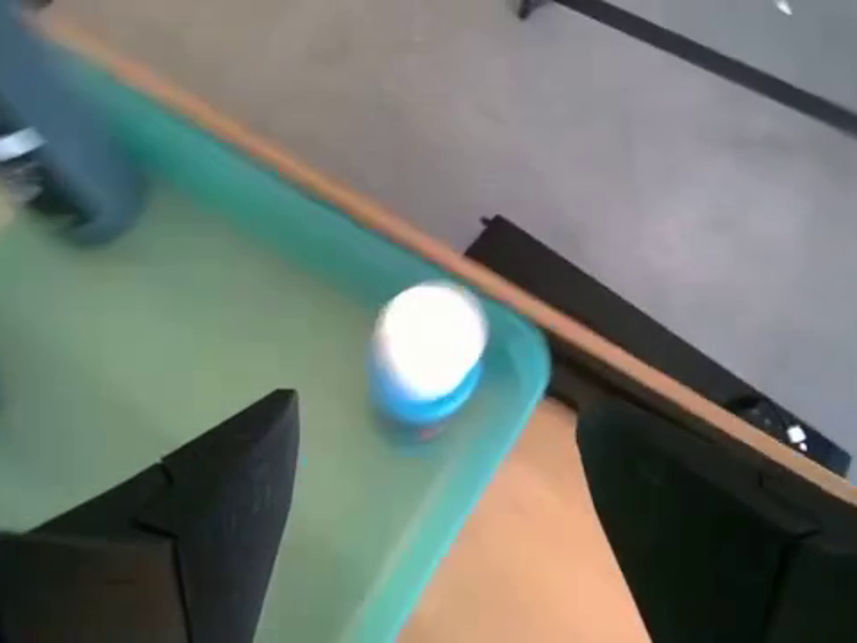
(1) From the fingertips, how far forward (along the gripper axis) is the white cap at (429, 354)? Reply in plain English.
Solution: Along the tool axis, the white cap at (429, 354) sits beyond the tool tip by 0.046 m.
